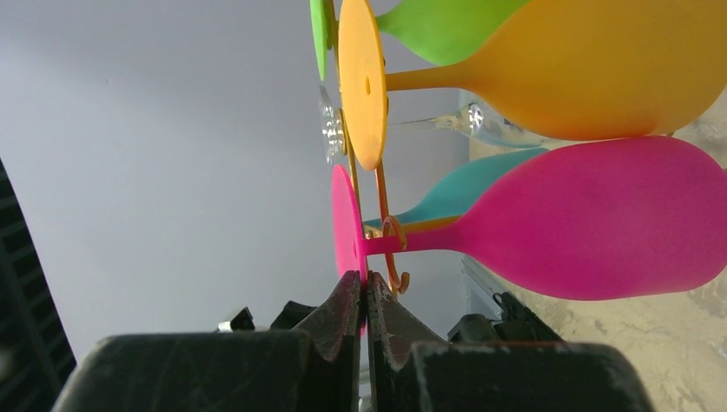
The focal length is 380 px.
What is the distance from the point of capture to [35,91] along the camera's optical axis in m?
0.69

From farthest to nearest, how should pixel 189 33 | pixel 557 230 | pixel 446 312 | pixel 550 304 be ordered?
pixel 446 312
pixel 189 33
pixel 550 304
pixel 557 230

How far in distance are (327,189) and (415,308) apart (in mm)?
395

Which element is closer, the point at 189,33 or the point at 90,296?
the point at 189,33

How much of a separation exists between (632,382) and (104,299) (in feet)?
3.27

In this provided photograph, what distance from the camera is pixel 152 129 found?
2.417 feet

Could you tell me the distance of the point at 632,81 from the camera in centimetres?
16.1

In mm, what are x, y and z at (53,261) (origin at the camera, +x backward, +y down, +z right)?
(-777, 114, -638)

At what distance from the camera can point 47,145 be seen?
71.6cm

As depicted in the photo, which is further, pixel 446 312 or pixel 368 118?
pixel 446 312

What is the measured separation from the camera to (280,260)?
2.819 feet

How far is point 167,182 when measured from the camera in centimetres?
77.1

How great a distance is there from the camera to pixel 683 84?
0.533 ft

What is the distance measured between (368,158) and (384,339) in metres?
0.11

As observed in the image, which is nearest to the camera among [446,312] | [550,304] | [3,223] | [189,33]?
[550,304]

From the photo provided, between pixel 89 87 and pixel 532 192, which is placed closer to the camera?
pixel 532 192

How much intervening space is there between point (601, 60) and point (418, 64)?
65.5cm

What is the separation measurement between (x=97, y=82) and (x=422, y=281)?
2.634 feet

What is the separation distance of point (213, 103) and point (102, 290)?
0.47 metres

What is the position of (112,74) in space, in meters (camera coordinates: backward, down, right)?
(-0.699, -0.242, -0.462)

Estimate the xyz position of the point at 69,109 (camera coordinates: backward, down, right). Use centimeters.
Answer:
(-70.4, -17.8, -54.6)

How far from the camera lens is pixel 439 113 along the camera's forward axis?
0.81m

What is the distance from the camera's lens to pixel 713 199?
158mm
